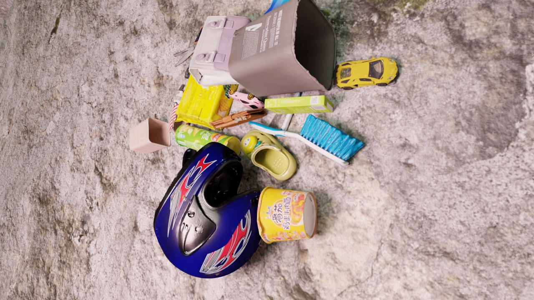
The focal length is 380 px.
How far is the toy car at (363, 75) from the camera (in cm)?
92.6
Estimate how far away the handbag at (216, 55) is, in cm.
109.0
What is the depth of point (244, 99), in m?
1.084
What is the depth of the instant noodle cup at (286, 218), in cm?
91.2
